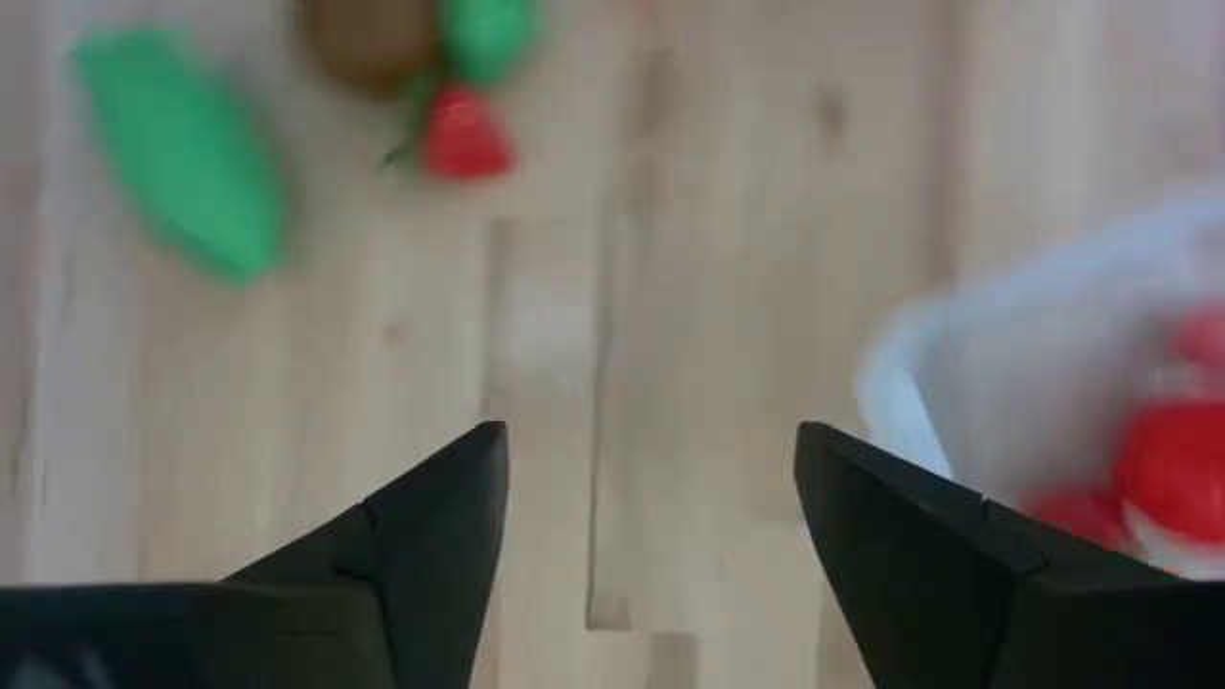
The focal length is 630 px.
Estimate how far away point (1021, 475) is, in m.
0.225
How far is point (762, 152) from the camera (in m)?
0.230
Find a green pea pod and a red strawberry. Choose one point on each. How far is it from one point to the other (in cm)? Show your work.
Green pea pod: pixel (184, 150), depth ≈ 20.6 cm
Red strawberry: pixel (469, 154), depth ≈ 22.2 cm
Offset across the image ≈ 9.2 cm
Depth offset = 22.2 − 20.6 = 1.6 cm
Distance = √(offset across the image² + depth offset²) = √(9.2² + 1.6²) = 9.3 cm
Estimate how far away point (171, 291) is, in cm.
23.8
